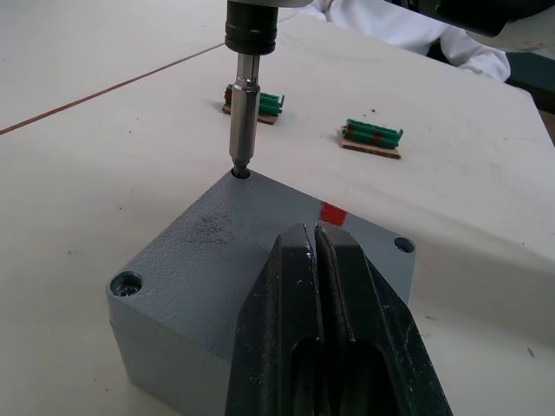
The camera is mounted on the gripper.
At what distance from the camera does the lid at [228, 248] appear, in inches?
The lid at [228, 248] sits 4.2 in from the camera.
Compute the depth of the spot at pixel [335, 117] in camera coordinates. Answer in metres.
Measured from the camera, the spot at pixel [335, 117] is 0.314 m away.
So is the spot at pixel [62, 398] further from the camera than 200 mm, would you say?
No
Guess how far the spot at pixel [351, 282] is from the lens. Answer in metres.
The distance from the camera to the spot at pixel [351, 282] is 0.068 m.
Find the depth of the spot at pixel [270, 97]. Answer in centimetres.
The distance from the camera to the spot at pixel [270, 97] is 27.6 cm.
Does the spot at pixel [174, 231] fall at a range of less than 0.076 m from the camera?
No
